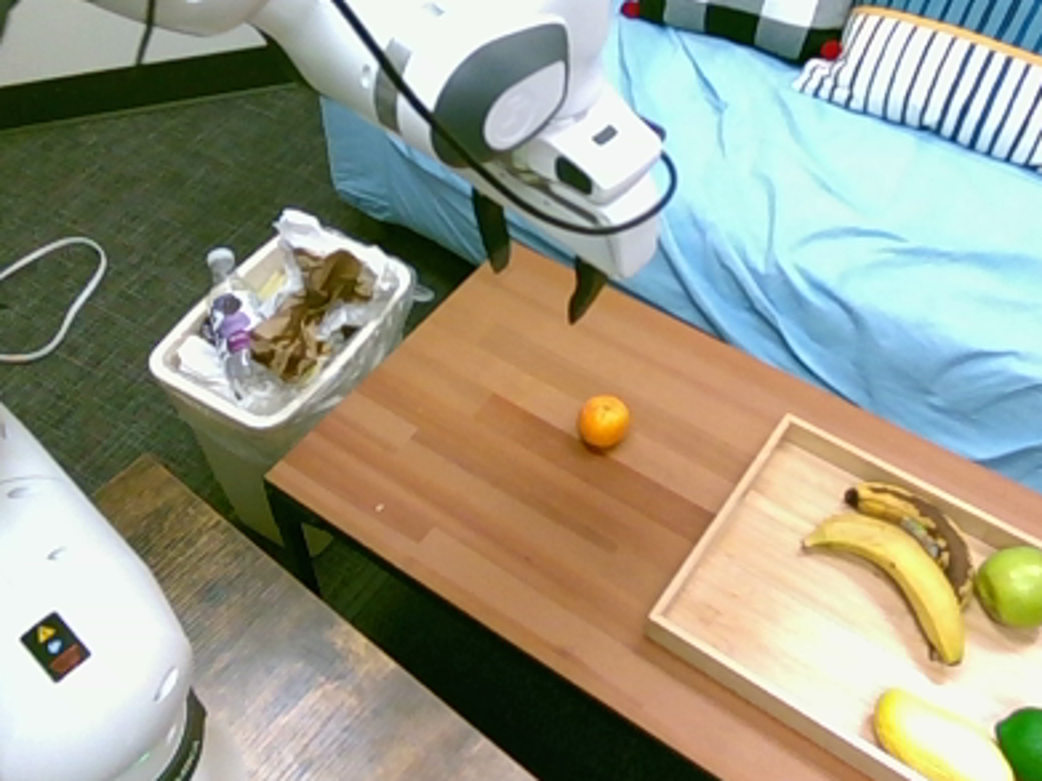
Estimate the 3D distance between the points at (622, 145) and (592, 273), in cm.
13.3
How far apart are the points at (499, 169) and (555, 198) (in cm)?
5.6
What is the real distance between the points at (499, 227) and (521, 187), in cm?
8.3
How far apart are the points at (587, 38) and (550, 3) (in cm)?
4.9
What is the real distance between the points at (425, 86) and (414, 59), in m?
0.02
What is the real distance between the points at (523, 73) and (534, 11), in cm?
4.2
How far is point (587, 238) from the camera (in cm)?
79.5
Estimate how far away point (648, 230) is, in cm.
77.3
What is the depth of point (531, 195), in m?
0.81
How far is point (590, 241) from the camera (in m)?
0.80
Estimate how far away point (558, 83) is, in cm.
65.5
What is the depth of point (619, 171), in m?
0.73
